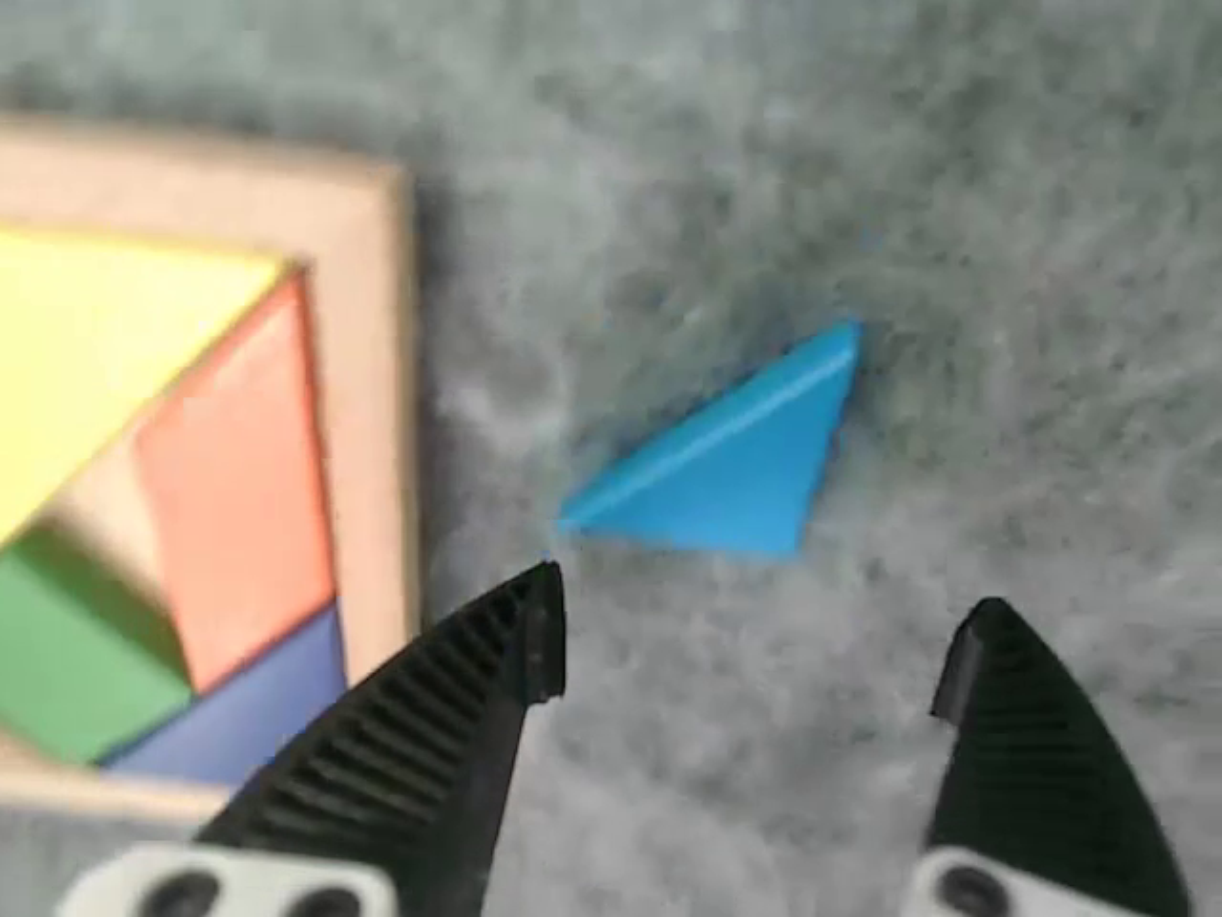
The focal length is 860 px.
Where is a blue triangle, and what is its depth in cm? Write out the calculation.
Pixel: (736, 470)
Endpoints: (699, 411), (793, 550)
Span in the image = √((793 - 699)² + (550 - 411)²) = 168 px
Physical span ≈ 2.5 cm
Depth = focal length · physical span / span in the image = 860 · 2.5 / 168 = 12.8 cm
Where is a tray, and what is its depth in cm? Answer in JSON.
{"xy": [380, 346], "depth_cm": 10.8}
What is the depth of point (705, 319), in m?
0.11
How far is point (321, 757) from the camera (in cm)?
8.8
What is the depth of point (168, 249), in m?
0.10
